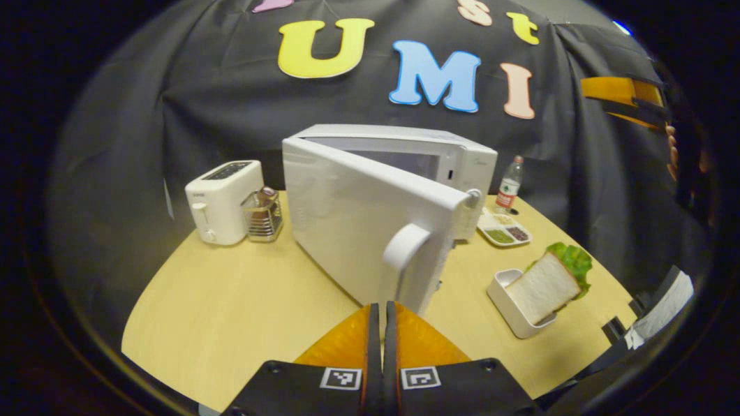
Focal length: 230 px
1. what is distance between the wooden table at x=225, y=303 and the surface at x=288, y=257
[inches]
7.5
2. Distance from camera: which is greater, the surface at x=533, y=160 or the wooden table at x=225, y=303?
surface at x=533, y=160
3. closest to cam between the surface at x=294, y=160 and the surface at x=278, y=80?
surface at x=294, y=160
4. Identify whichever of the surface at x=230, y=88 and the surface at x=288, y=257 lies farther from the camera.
surface at x=230, y=88
